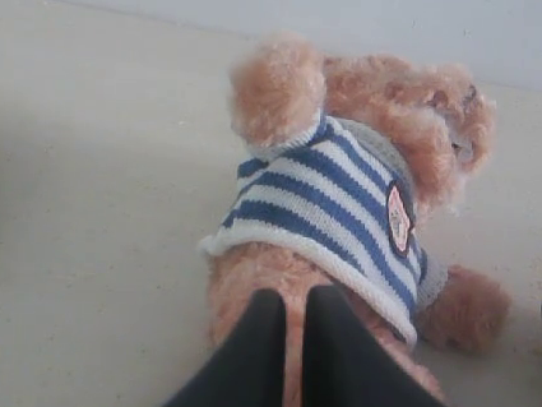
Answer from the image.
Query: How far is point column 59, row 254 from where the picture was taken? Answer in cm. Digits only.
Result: 37.5
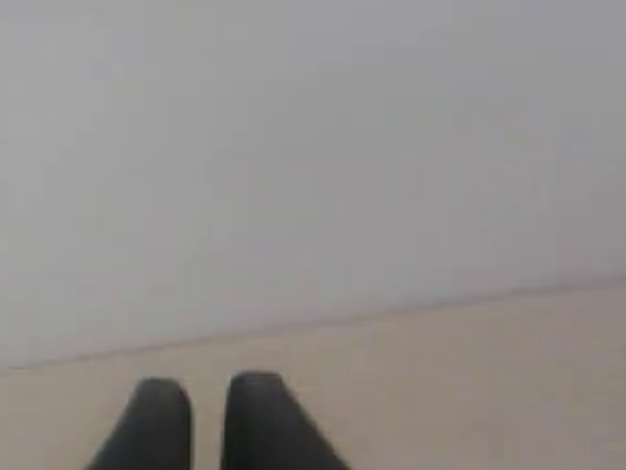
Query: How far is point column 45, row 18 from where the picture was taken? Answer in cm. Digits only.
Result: 50.0
